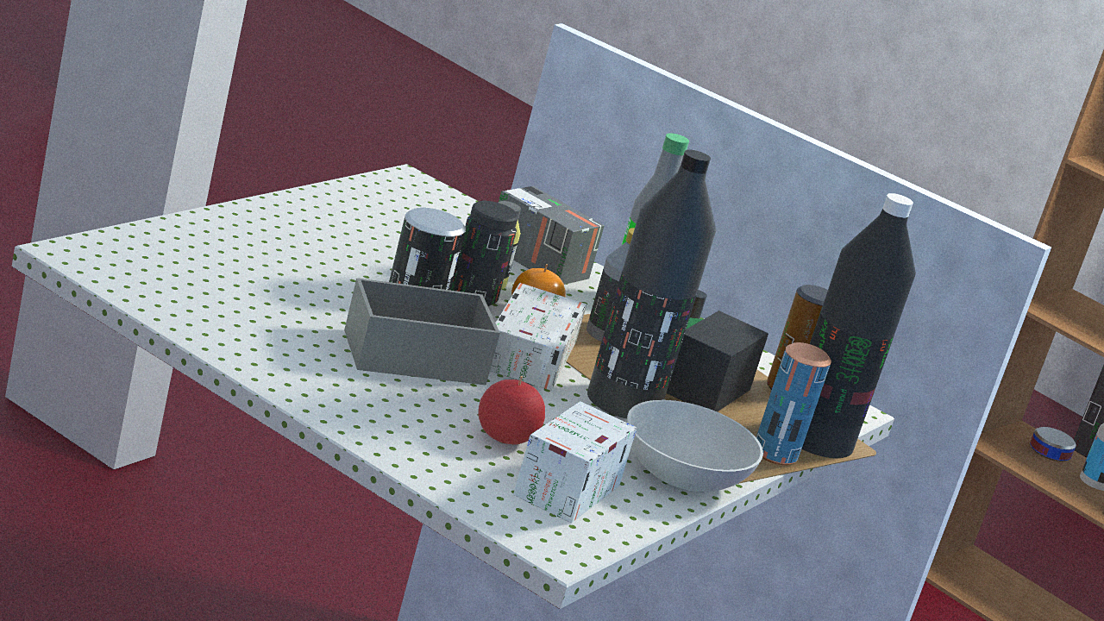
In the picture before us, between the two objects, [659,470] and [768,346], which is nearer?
[659,470]

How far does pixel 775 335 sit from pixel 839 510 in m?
0.267

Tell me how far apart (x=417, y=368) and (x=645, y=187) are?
0.448 meters

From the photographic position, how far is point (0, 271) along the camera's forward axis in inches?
173.09

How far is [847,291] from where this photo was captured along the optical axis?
233.9 centimetres

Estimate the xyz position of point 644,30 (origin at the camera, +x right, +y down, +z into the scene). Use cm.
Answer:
(26.7, -80.5, 598.4)

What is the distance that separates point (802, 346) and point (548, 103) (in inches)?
36.55

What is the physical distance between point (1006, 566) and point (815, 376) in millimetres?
2158

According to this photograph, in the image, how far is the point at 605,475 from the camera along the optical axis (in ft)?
7.069

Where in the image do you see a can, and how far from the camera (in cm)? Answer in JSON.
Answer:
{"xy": [793, 403], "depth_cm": 232.4}

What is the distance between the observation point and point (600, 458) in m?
2.117

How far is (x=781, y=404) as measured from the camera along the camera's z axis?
233.0cm

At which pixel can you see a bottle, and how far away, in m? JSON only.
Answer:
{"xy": [655, 291], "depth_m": 2.305}

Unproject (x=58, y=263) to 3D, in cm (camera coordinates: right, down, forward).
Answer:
(-56.1, -5.3, 236.3)

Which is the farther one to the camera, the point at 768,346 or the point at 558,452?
the point at 768,346

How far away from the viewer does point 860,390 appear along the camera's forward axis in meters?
2.378

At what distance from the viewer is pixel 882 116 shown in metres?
5.472

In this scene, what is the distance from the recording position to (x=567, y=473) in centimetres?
210.3

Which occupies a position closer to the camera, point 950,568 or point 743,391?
point 743,391
